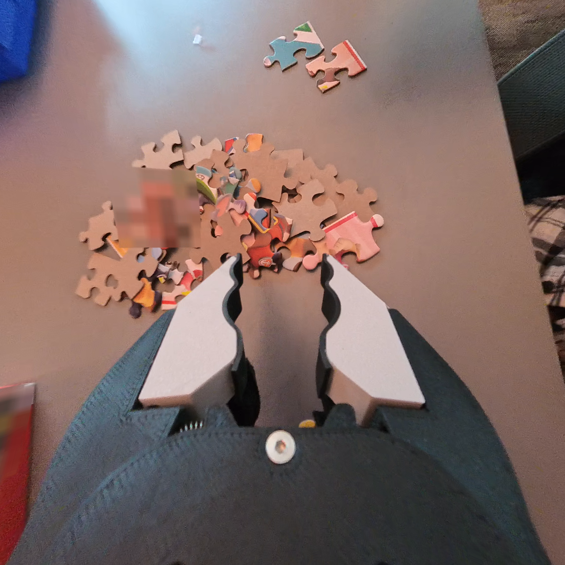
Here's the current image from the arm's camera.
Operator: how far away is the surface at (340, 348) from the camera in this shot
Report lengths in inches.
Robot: about 3.0 in
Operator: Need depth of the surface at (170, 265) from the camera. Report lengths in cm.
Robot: about 19.3 cm
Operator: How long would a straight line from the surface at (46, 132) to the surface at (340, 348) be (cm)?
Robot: about 36.1 cm
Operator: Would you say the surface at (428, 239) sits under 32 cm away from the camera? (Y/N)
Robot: Y
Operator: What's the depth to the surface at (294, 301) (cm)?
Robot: about 17.1 cm
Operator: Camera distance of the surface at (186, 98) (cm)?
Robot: about 22.0 cm
